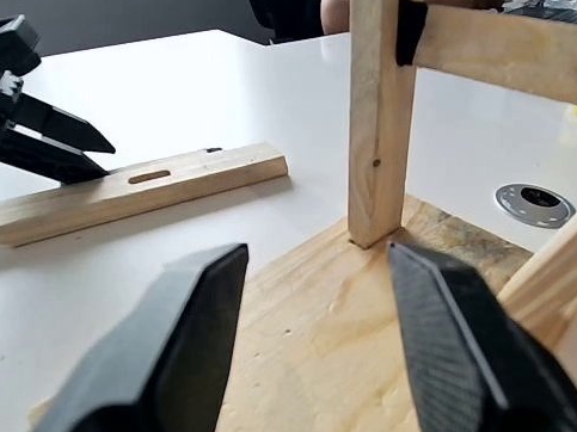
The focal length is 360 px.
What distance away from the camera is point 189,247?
0.261m

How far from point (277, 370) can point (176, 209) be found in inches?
7.34

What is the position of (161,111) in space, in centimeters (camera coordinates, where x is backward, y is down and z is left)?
(-47.1, -12.9, 15.7)

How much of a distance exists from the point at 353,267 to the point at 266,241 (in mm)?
83

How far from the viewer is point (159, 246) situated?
264mm

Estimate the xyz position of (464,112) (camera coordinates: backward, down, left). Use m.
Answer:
(-0.457, -0.129, -0.221)

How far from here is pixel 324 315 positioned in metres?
0.173

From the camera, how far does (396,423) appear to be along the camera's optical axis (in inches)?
5.12

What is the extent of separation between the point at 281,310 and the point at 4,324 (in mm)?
162

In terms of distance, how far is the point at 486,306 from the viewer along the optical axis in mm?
64

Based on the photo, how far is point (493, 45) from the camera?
0.474 ft

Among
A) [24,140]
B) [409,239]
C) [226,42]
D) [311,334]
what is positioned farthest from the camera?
[226,42]

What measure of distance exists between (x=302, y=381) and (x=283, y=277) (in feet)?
0.201

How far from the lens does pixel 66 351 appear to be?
19.3cm

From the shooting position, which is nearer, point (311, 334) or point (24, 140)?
point (311, 334)

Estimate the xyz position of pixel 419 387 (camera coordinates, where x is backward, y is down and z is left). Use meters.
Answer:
(-0.076, 0.038, -0.029)

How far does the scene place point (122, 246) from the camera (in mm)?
265

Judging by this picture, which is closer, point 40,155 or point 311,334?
point 311,334

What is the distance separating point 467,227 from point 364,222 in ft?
0.235

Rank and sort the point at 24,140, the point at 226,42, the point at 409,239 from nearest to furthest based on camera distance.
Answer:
1. the point at 409,239
2. the point at 24,140
3. the point at 226,42

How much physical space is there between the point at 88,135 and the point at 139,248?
0.128 metres

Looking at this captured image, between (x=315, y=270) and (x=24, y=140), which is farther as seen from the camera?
(x=24, y=140)

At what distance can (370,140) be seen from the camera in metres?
0.187
